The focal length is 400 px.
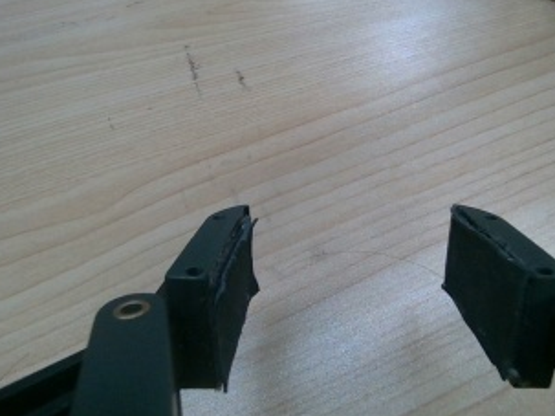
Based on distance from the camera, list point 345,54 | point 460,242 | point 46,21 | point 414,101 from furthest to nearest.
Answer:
point 46,21
point 345,54
point 414,101
point 460,242

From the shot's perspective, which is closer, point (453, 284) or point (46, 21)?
point (453, 284)

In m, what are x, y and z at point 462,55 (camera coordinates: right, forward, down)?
(0.091, 0.189, -0.075)

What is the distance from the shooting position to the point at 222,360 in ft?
0.250

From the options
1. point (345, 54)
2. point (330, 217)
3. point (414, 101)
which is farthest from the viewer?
point (345, 54)

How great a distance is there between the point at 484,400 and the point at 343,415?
41 mm

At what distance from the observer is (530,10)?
0.202m

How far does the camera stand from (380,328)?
0.124 metres

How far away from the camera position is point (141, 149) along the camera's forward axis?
0.179 m

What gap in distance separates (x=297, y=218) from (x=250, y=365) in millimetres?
55

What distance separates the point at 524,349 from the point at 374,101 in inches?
5.18

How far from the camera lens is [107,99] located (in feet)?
0.655

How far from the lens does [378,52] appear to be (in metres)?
0.197

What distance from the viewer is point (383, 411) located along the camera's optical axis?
0.366 feet

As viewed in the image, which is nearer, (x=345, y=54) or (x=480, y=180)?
(x=480, y=180)

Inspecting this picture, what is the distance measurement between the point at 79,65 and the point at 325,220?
16.0 cm

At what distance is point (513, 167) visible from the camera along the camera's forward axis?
5.93 inches

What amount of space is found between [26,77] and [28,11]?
0.064m

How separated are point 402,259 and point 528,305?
6.8 centimetres

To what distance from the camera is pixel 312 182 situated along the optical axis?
0.159 m

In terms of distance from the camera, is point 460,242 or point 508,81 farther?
point 508,81

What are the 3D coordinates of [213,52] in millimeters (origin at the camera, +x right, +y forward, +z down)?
(-33, 211, -81)

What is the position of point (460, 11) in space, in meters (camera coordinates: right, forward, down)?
(0.099, 0.208, -0.106)
